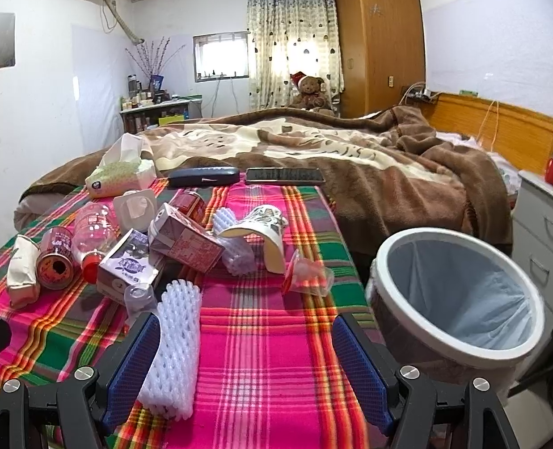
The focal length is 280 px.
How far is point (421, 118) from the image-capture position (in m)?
1.496

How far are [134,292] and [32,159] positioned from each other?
1738mm

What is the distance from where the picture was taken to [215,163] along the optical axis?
72.0 centimetres

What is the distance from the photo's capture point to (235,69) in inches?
98.94

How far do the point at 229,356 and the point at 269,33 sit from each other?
289.4cm

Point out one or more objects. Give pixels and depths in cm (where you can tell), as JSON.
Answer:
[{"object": "white foam mesh sleeve", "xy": [174, 353]}, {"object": "plaid-covered table", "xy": [272, 375], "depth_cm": 17.5}, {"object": "white-rimmed lined bin", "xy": [460, 295], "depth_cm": 35.2}]

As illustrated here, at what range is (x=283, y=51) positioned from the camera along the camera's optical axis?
236.8 centimetres

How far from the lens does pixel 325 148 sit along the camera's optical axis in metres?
1.043

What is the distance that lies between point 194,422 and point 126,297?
0.360 feet

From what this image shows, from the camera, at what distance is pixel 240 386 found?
0.165 meters

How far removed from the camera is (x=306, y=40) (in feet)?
7.663

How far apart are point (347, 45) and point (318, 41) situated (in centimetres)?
36.5

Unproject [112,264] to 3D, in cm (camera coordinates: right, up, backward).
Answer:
(-14.3, -3.3, -21.0)

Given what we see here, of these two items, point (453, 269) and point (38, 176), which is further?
point (38, 176)

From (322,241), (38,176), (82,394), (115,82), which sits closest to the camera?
(82,394)

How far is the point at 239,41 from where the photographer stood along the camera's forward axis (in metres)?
2.366

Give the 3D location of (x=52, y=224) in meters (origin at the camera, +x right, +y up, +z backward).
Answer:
(-0.420, 0.011, -0.397)

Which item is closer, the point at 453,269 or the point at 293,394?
the point at 293,394
